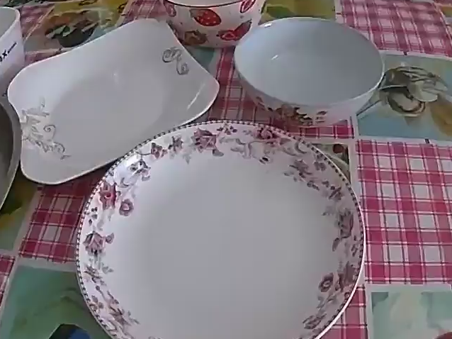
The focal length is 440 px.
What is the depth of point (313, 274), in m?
0.265
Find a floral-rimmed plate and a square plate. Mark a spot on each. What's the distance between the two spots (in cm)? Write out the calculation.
Floral-rimmed plate: at (222, 242), depth ≈ 28.0 cm
Square plate: at (84, 105), depth ≈ 35.4 cm
Difference across the image ≈ 17.6 cm
Depth difference = 35.4 − 28.0 = 7.4 cm
Total distance = √(difference across the image² + depth difference²) = √(17.6² + 7.4²) = 19.1 cm
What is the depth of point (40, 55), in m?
0.412
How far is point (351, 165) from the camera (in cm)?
32.4
